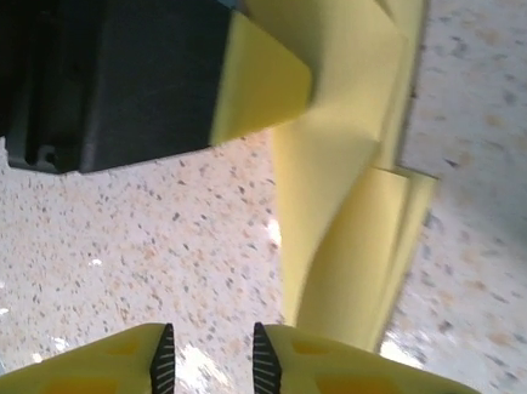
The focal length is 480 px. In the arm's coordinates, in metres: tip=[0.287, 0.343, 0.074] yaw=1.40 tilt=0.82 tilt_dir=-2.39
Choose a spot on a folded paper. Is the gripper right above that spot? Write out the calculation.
Folded paper: pixel (351, 93)
Going straight down, the gripper lands at: (355, 283)
Gap right in the picture ≈ 0.000 m
Gap up in the picture ≈ 0.057 m
Picture right, in the arm's axes = (cos(yaw), sin(yaw)) = (cos(1.40), sin(1.40)) = (0.170, 0.985)
Picture up, in the arm's axes = (-sin(yaw), cos(yaw)) = (-0.985, 0.170)
Move = gap right × picture right + gap up × picture up = 0.000 × (0.170, 0.985) + 0.057 × (-0.985, 0.170) = (-0.056, 0.010) m
Target = tip + move = (0.287, 0.343) + (-0.056, 0.010) = (0.231, 0.353) m
Distance to move = √((-0.056)² + 0.010²) = 0.057 m
Lined up (within 0.02 m)? 0.057 ≥ 0.02, so no
